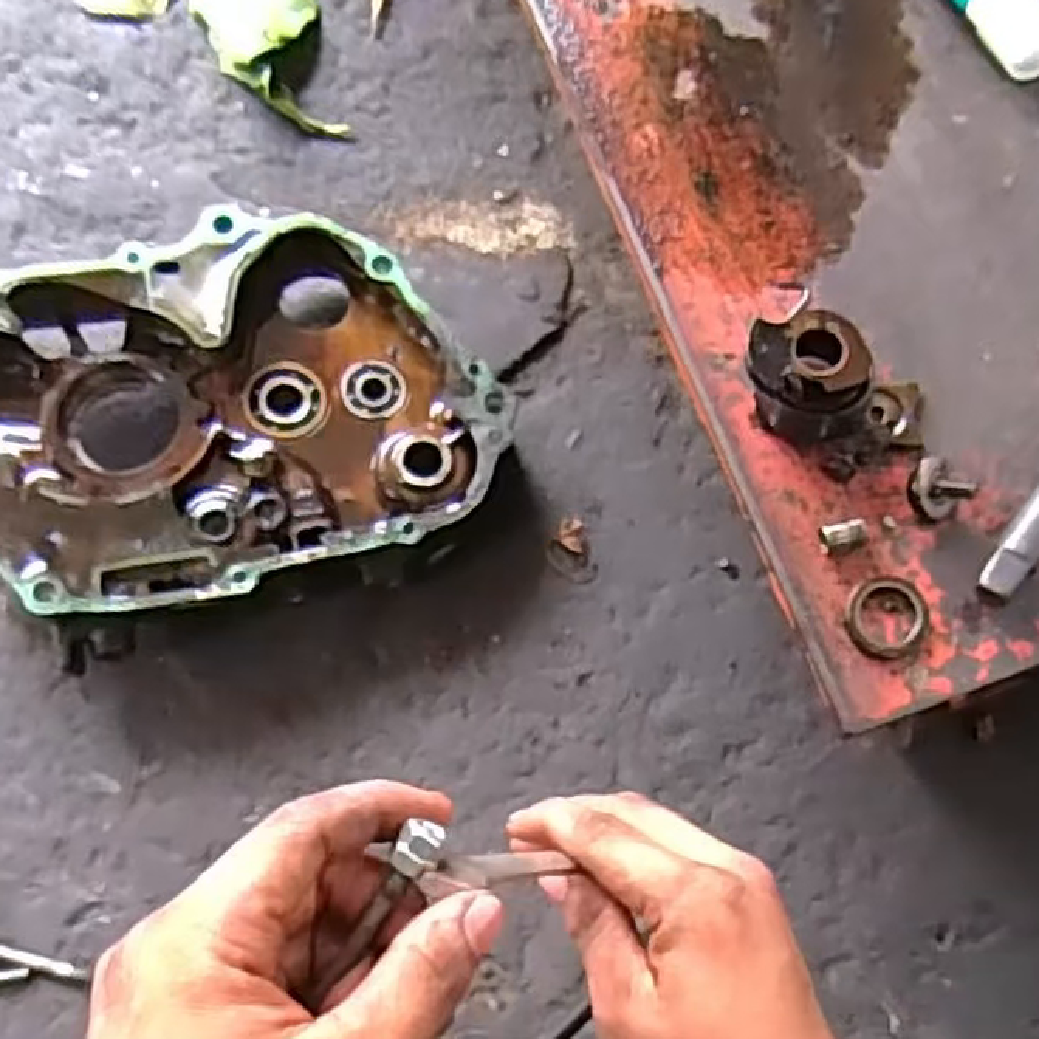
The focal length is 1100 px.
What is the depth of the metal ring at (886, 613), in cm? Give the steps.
Edge pixels: (843, 619), (929, 619)
Physical size ≈ 2.9 cm
Apparent size = 929 - 843 = 86 px
Distance from the camera = focal length × physical size / apparent size = 1100 × 2.9 / 86 = 37.1 cm
